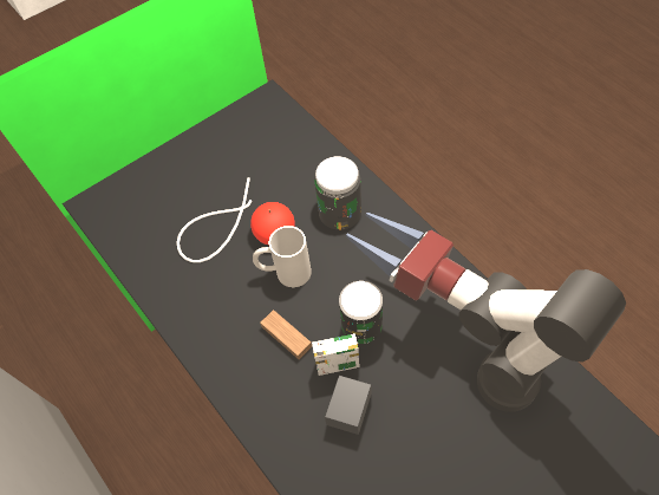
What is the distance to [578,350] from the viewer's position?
773mm

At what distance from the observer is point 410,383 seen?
3.639 ft

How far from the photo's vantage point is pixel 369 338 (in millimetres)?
1134

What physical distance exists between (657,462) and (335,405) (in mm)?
533

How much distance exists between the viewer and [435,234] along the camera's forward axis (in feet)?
3.44

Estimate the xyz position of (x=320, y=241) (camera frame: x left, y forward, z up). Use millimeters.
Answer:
(17, 1272, 11)

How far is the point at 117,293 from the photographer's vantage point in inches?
81.24

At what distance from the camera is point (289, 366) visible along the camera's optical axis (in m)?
1.14

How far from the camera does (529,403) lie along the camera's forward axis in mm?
1057

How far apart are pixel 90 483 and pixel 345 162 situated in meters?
1.05

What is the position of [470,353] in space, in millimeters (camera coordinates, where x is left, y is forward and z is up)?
(-252, 1130, -190)

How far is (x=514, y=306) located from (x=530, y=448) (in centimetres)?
29.5

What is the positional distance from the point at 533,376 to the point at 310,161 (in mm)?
661

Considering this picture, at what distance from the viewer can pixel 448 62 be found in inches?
98.84

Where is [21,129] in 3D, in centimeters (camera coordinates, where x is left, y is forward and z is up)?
(57.2, 123.8, 22.0)

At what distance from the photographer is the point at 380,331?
115.7cm
